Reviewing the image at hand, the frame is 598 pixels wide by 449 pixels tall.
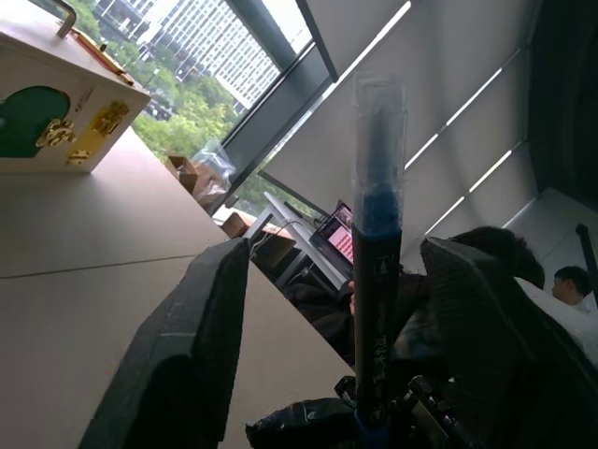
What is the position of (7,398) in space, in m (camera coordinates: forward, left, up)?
(0.194, 0.157, -0.093)

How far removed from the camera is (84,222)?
14.60 inches

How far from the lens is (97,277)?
1.067 feet

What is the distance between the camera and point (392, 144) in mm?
76

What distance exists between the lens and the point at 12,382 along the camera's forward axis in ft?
0.663

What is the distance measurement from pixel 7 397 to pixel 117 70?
1.065ft

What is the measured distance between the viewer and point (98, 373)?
249 mm

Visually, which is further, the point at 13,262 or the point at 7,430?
the point at 13,262

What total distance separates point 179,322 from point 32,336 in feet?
0.763

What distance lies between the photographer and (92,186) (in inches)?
17.12

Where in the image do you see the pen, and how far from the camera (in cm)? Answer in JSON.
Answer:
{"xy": [377, 243], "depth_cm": 7.9}

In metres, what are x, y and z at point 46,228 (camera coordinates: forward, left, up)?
(0.321, 0.224, -0.003)

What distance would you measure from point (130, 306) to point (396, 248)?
313mm

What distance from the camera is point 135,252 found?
40.0cm

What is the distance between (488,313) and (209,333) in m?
0.053

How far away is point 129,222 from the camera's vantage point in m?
0.440

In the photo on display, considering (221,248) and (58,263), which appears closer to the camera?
(221,248)

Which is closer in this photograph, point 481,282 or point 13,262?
point 481,282
